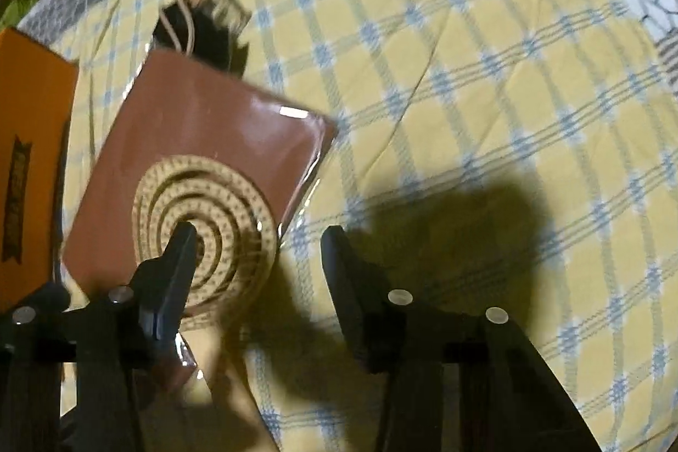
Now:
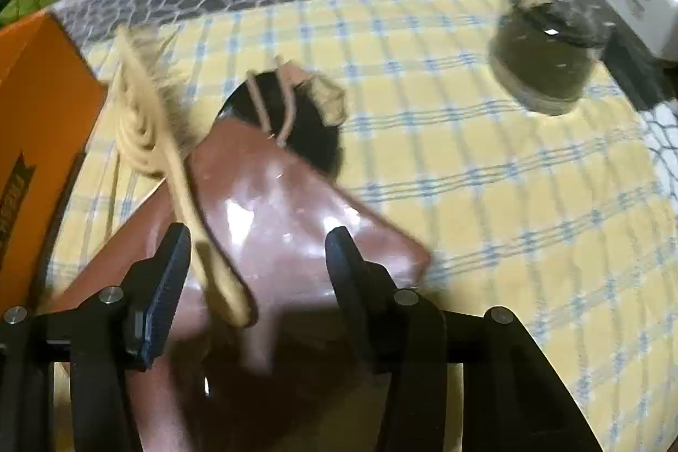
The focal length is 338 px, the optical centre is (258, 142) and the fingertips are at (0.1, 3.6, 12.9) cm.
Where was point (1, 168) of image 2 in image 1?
[5, 153]
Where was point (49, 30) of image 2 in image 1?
[12, 41]
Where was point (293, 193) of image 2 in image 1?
[206, 93]
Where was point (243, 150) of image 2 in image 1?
[166, 71]
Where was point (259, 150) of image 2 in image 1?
[177, 67]
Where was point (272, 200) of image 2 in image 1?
[192, 104]
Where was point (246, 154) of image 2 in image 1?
[169, 73]
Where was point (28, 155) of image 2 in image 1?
[22, 135]
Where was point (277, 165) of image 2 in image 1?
[191, 74]
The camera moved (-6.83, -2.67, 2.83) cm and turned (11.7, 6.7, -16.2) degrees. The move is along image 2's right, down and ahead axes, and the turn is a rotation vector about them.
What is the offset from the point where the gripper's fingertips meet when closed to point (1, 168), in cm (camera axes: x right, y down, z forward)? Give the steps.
Same point in image 1: (5, 153)
Lens distortion: too large to triangulate
Estimated depth: about 15.3 cm
Right of the camera: about -14.7 cm
Down from the camera: about 1.5 cm
Offset = (right, down, depth) - fingertips = (-14.7, 1.5, 15.3) - (0.1, 3.6, 12.9) = (-14.8, -2.1, 2.4) cm
Between the fingers? no
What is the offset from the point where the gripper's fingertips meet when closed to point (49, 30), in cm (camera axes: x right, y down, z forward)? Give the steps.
Same point in image 1: (12, 41)
Lens distortion: too large to triangulate
Estimated depth: about 19.7 cm
Right of the camera: about -14.8 cm
Down from the camera: about -8.0 cm
Offset = (right, down, depth) - fingertips = (-14.8, -8.0, 19.7) - (0.1, 3.6, 12.9) = (-14.9, -11.6, 6.8) cm
Between the fingers? no
